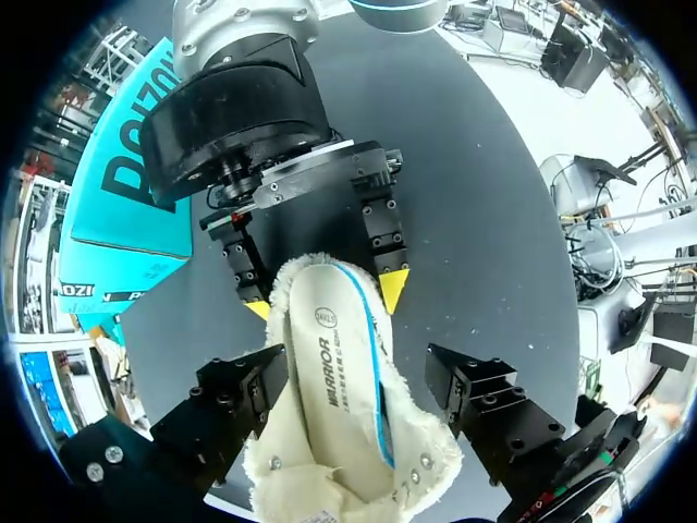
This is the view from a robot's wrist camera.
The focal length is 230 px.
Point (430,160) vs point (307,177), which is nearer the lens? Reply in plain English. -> Of point (430,160) and point (307,177), the lower depth value goes to point (307,177).
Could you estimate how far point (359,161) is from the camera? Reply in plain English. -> Point (359,161) appears at a camera distance of 10.3cm.
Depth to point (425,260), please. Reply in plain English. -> Point (425,260) lies at roughly 16.6cm from the camera.
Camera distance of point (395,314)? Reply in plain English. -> The range from the camera to point (395,314) is 16.7cm.
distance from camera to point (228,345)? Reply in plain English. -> Along the camera's viewing axis, point (228,345) is 19.2cm out.
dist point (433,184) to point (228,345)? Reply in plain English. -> From point (433,184) to point (228,345) it is 23.7cm.
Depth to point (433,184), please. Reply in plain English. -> Point (433,184) is at a depth of 16.9cm.
